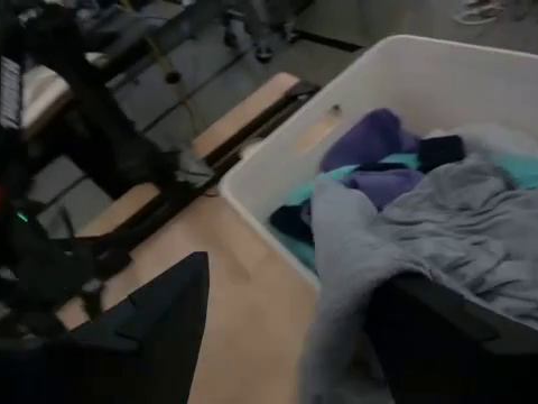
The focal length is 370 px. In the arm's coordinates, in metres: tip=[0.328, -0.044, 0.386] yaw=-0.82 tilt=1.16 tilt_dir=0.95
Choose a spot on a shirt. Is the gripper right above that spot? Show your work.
Shirt: pixel (490, 225)
Where the gripper would land: below the image
Error right in the image ≈ 0.111 m
Error up in the image ≈ 0.122 m
Image right, in the arm's axes = (cos(yaw), sin(yaw)) = (cos(-0.82), sin(-0.82)) = (0.682, -0.731)
Image up, in the arm's axes = (-sin(yaw), cos(yaw)) = (0.731, 0.682)
Move = error right × image right + error up × image up = 0.111 × (0.682, -0.731) + 0.122 × (0.731, 0.682) = (0.165, 0.002) m
New position = tip + move = (0.328, -0.044) + (0.165, 0.002) = (0.493, -0.042) m
Length of the move = √(0.165² + 0.002²) = 0.165 m
Lined up (within 0.02 m)? 0.165 ≥ 0.02, so no
